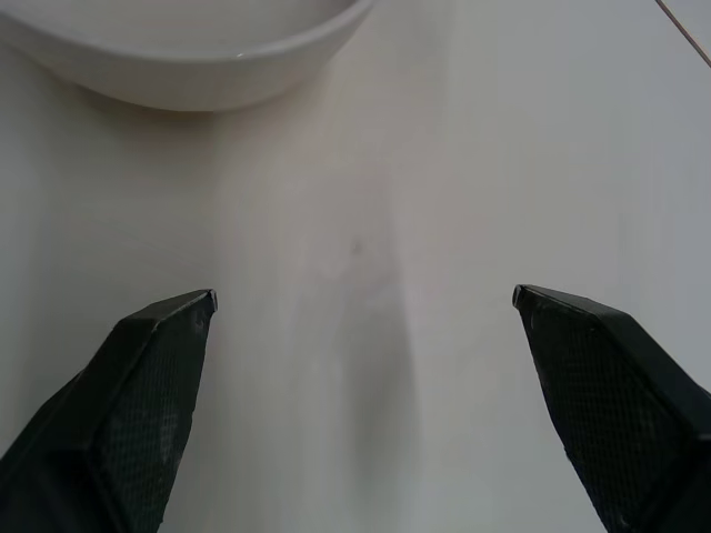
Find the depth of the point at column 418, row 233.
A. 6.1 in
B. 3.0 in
A. 6.1 in

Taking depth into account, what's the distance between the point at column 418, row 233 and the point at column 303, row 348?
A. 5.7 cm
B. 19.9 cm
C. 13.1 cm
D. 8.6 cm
A. 5.7 cm

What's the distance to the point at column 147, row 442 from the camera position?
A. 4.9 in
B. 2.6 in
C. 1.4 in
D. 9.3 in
B. 2.6 in

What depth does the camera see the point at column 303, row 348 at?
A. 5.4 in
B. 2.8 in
A. 5.4 in

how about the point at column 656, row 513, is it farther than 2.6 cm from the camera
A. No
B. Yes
B. Yes

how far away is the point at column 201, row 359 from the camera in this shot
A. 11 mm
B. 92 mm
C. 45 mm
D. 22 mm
B. 92 mm

